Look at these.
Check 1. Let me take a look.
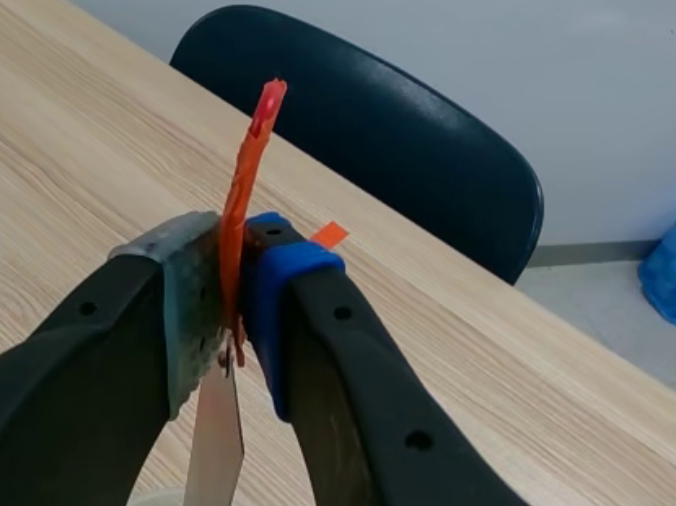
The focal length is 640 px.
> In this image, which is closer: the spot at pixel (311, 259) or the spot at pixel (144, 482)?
spot at pixel (311, 259)
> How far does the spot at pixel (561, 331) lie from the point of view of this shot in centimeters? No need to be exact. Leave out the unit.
56
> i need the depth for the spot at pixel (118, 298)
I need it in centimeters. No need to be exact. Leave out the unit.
9
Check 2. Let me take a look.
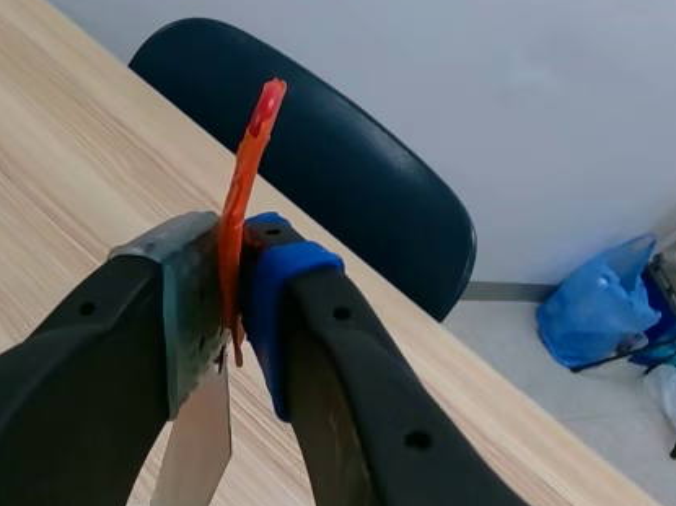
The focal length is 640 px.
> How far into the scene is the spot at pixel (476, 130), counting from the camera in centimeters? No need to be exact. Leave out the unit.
136
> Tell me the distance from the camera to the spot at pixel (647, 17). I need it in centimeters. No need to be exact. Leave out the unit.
126
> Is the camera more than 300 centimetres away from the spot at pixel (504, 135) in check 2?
No
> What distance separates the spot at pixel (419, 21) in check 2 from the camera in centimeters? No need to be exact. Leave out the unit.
110
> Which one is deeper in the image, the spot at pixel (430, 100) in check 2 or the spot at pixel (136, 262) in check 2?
spot at pixel (430, 100) in check 2
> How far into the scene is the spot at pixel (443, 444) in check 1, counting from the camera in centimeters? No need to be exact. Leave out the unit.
6
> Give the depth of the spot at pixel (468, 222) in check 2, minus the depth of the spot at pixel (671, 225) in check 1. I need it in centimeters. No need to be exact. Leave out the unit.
-121
